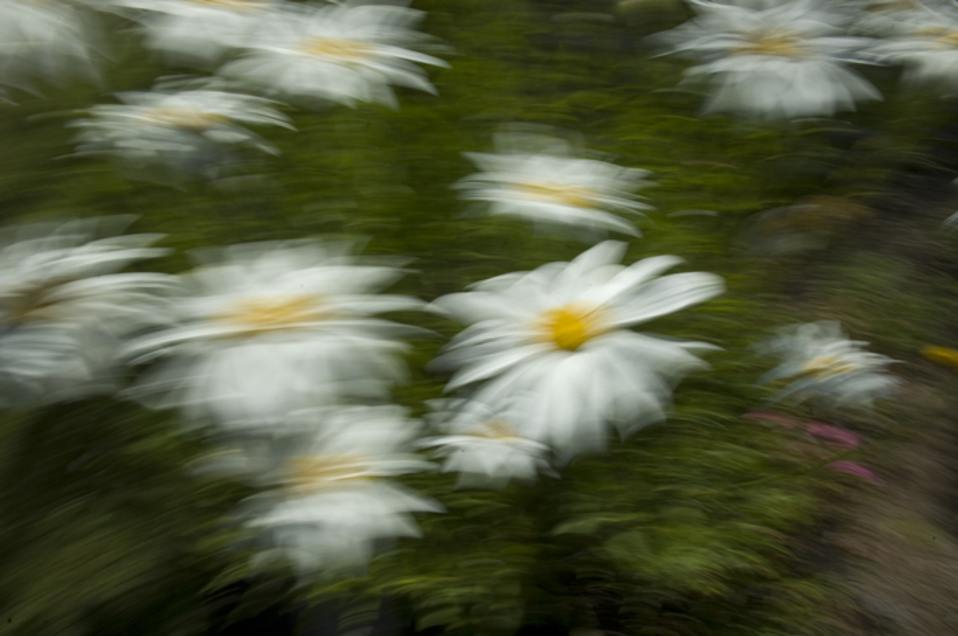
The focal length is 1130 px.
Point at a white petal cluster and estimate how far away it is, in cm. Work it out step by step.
Pixel: (578, 342)
Endpoints: (441, 361), (723, 287)
Apparent span = √((723 - 441)² + (361 - 287)²) = 292 px
Actual span ≈ 7.8 cm
Distance from the camera = focal length · actual span / apparent span = 1130 · 7.8 / 292 = 30.2 cm
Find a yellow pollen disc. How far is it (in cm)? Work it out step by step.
Pixel: (275, 312)
Endpoints: (221, 318), (326, 309)
Apparent span = √((326 - 221)² + (318 - 309)²) = 105 px
Actual span ≈ 2.7 cm
Distance from the camera = focal length · actual span / apparent span = 1130 · 2.7 / 105 = 29.1 cm
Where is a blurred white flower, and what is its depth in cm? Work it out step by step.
Pixel: (278, 334)
Endpoints: (130, 353), (418, 301)
Apparent span = √((418 - 130)² + (353 - 301)²) = 293 px
Actual span ≈ 7.3 cm
Distance from the camera = focal length · actual span / apparent span = 1130 · 7.3 / 293 = 28.2 cm
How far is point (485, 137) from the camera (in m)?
0.41
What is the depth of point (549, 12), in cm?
44.9
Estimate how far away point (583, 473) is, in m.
0.36
